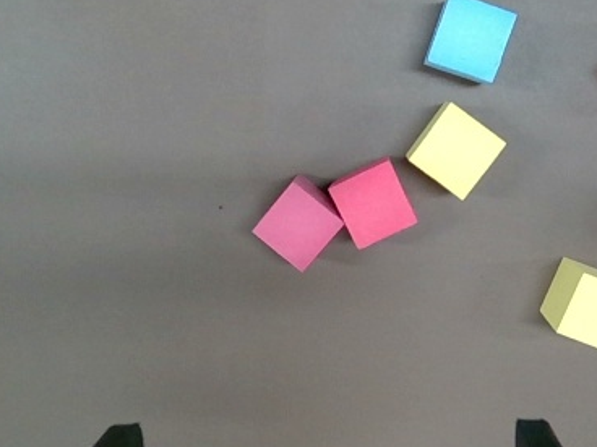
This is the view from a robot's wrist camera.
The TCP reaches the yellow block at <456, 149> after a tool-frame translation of 3.4 inches right, 2.5 inches up and 15.4 inches forward.
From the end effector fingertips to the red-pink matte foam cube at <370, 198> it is 15.5 inches.
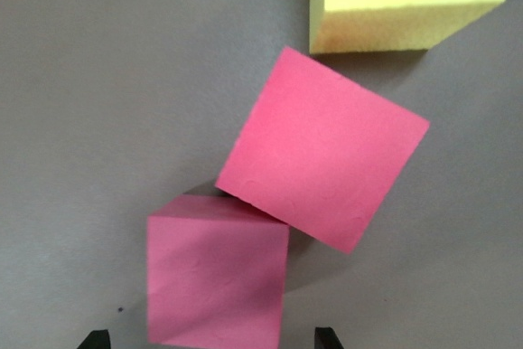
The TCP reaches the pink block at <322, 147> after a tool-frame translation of 1.7 inches right, 3.4 inches up and 0.8 inches back.
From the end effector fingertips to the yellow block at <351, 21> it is 5.8 inches.
